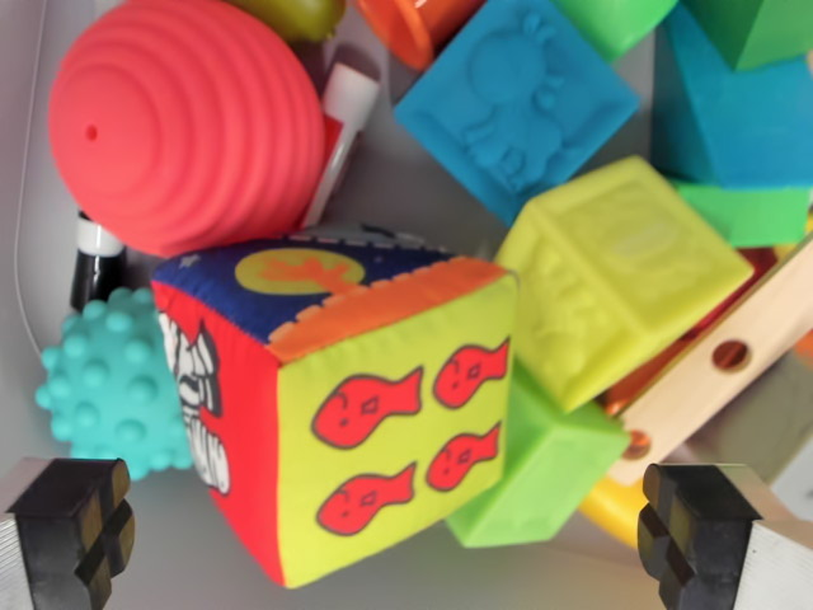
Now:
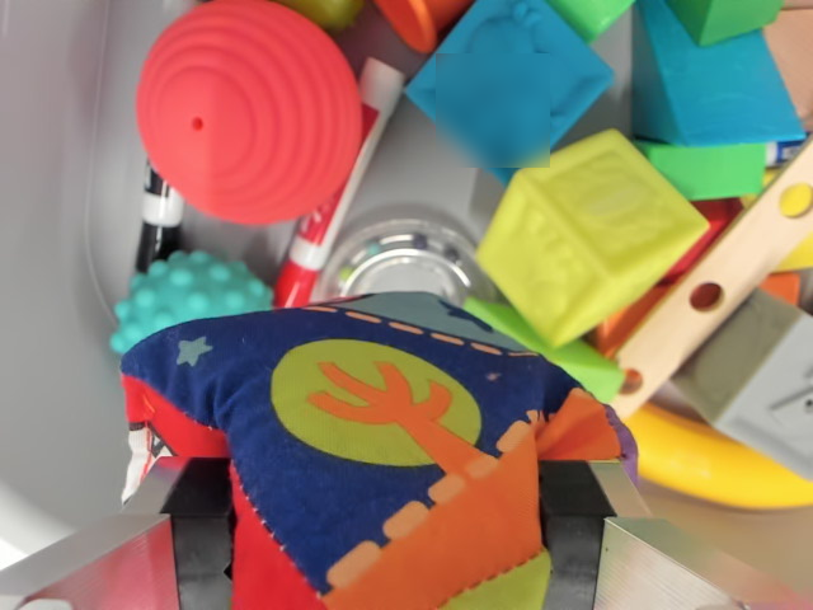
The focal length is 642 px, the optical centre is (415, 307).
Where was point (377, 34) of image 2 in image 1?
[361, 50]
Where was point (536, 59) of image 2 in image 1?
[550, 79]
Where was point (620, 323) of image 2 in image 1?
[631, 379]
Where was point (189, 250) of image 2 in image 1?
[133, 288]
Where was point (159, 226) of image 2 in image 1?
[96, 256]
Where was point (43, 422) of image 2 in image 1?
out of view
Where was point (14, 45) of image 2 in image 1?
out of view
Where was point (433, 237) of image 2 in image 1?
hidden
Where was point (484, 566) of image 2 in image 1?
out of view
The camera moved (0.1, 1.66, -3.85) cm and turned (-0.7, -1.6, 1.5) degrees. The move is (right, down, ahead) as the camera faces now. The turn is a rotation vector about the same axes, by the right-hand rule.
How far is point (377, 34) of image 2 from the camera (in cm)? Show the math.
In image 1: (361, 50)
Lens distortion: small
Without the rotation = (361, 50) rotated by (0.7, 1.6, -1.5) degrees = (372, 43)
Disparity in y = 43 - 34 = 9 px, too small to triangulate
Estimated depth: about 27.3 cm
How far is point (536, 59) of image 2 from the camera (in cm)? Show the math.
In image 1: (550, 79)
Lens distortion: small
Without the rotation = (550, 79) rotated by (0.7, 1.6, -1.5) degrees = (563, 65)
Disparity in x = 563 - 536 = 27 px
Pixels from centre = 563 - 415 = 148 px
Depth = (focal length * move right - pixels from centre * move ahead) / disparity = (642 * 0.1 - 148 * (-3.85)) / 27 = (64.2 - (-569.8)) / 27 = 634 / 27 = 23.5 cm
